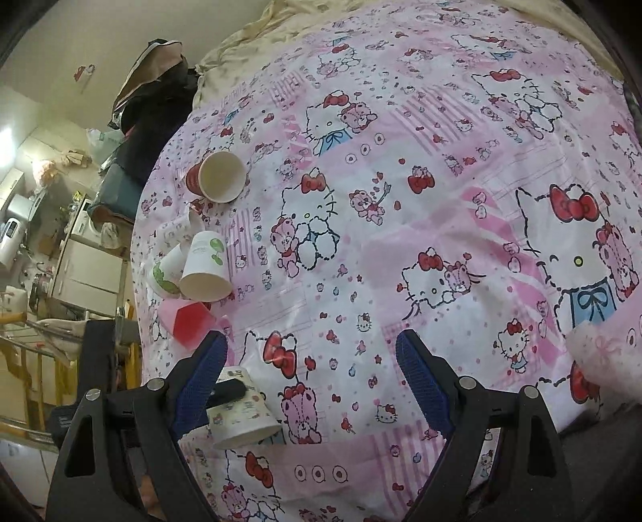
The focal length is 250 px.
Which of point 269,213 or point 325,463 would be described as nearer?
point 325,463

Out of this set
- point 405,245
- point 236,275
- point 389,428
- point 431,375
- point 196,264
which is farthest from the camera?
point 236,275

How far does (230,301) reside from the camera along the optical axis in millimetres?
321

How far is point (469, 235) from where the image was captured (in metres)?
0.18

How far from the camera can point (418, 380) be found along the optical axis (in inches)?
3.31

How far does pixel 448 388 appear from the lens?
67 millimetres

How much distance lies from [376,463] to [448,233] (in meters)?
0.21

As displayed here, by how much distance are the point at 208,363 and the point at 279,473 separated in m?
0.20

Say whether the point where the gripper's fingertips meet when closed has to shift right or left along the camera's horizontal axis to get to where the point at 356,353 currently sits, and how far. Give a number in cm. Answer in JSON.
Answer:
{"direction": "right", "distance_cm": 3.8}

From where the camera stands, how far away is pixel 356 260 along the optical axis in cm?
24.1

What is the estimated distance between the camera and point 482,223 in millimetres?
171

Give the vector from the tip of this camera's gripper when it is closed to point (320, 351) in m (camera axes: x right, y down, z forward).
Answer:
(0.008, 0.042, 0.092)

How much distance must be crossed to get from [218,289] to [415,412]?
26.7cm

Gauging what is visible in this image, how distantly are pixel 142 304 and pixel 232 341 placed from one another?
34.5 centimetres

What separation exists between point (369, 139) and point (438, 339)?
239mm

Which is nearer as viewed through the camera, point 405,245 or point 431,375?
point 431,375

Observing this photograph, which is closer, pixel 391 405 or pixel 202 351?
pixel 202 351

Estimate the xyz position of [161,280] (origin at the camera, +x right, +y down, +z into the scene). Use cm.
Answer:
(-23.6, 2.2, 33.9)

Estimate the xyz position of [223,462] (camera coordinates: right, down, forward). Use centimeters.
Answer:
(-11.0, 24.5, 22.3)

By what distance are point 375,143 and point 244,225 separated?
217 millimetres

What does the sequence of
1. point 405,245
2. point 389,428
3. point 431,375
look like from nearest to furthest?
1. point 431,375
2. point 389,428
3. point 405,245

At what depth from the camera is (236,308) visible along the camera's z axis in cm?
31.3

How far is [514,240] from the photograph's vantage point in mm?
149

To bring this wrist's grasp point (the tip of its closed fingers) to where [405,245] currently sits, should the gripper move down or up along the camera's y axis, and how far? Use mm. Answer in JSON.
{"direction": "up", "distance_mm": 56}

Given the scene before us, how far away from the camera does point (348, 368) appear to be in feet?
0.65

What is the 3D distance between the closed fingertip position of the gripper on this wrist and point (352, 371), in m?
0.09

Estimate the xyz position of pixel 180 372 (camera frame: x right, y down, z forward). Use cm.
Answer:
(-4.9, 4.0, 7.8)
